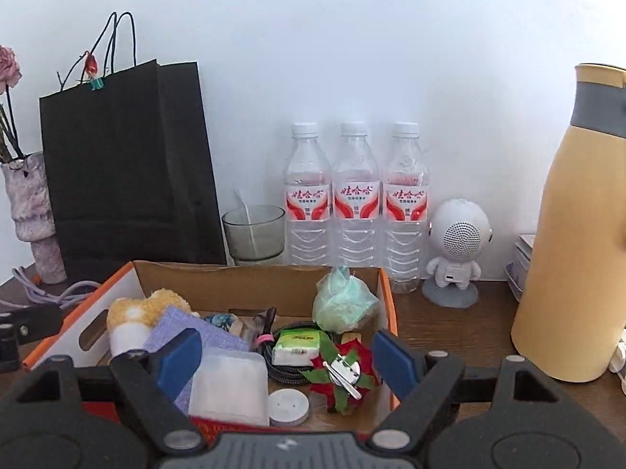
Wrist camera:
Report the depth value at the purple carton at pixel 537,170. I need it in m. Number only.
not in frame
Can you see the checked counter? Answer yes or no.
no
